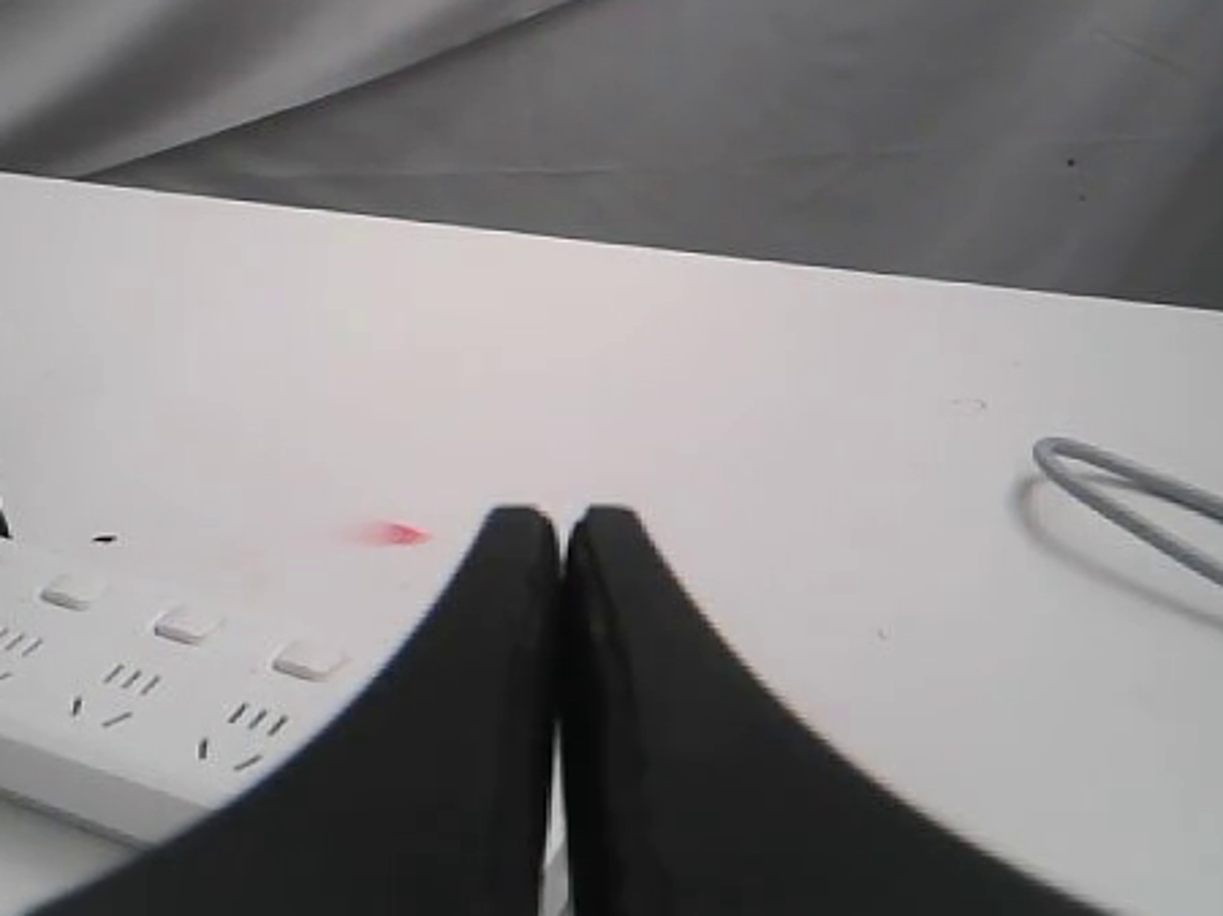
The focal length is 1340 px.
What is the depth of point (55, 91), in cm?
130.4
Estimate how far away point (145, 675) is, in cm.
37.2
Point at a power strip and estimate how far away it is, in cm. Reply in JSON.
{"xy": [120, 699], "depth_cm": 36.4}
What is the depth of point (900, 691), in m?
0.409
